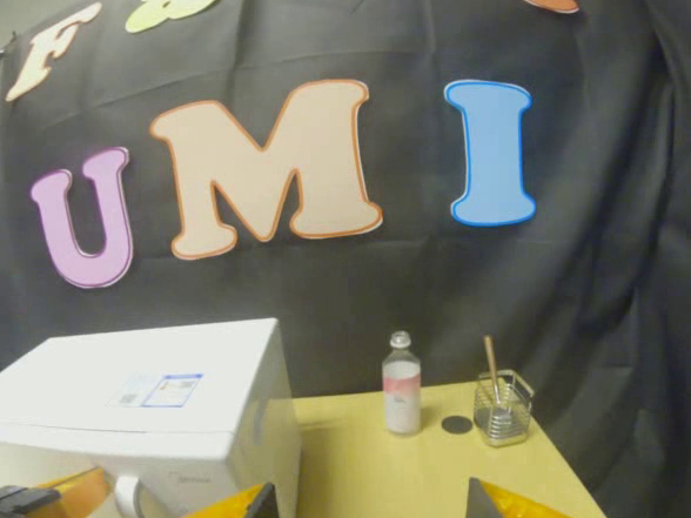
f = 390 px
Relative to the camera, the surface at column 121, row 347 sits at a depth of 0.436 metres.
Relative to the camera, the surface at column 86, row 434 sits at a depth of 0.242 metres.
Relative to the camera, the surface at column 319, row 139 sits at a depth of 0.584 metres.
